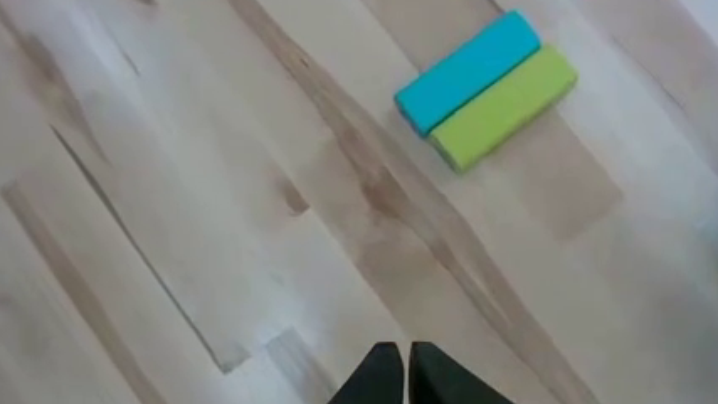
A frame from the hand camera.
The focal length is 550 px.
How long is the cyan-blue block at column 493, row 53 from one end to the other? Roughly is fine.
The actual length of the cyan-blue block at column 493, row 53 is close to 3 inches.
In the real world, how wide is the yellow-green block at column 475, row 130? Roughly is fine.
The real width of the yellow-green block at column 475, row 130 is roughly 1 inch.
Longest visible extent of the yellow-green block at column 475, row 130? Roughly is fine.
At full length, the yellow-green block at column 475, row 130 measures close to 3 inches.
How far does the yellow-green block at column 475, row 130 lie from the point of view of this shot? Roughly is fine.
Relative to the camera, the yellow-green block at column 475, row 130 sits at a depth of 11 inches.
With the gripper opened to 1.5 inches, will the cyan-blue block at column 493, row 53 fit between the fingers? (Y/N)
Y.
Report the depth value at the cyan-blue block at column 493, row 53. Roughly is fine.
The z-distance from the camera to the cyan-blue block at column 493, row 53 is 11 inches.
